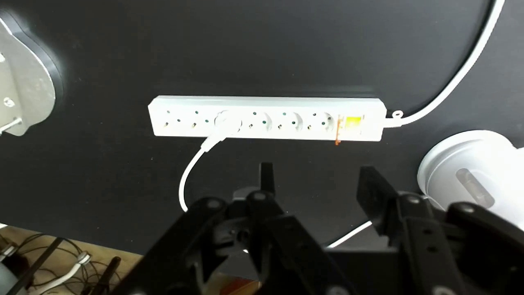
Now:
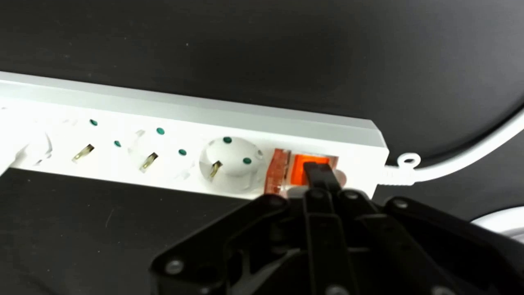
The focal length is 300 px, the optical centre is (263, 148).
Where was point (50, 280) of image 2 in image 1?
hidden
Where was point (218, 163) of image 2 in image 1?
[310, 125]
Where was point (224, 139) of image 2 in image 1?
[313, 114]
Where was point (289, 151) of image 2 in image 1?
[343, 115]
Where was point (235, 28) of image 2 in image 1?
[314, 65]
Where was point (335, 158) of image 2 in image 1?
[363, 115]
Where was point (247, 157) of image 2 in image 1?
[323, 121]
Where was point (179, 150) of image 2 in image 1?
[292, 122]
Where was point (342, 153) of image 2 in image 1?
[365, 113]
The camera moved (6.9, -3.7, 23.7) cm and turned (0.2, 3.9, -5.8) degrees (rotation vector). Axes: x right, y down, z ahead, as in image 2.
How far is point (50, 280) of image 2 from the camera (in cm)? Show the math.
In image 1: hidden, so can't triangulate
Estimated depth ≈ 31.1 cm
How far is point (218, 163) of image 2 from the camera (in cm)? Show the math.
In image 1: (310, 125)
Lens distortion: small
Corrected for the turn = (310, 125) rotated by (-0.2, -3.9, 5.8) degrees = (291, 130)
Shift in x = 291 − 218 = 73 px
Pixels from centre = 291 − 263 = 28 px
Depth = (focal length × move right − pixels from centre × move ahead) ÷ shift = (300 × 6.9 − 28 × 23.7) ÷ 73 = (2070 − 663.6) ÷ 73 = 1406.4 ÷ 73 = 19.3 cm
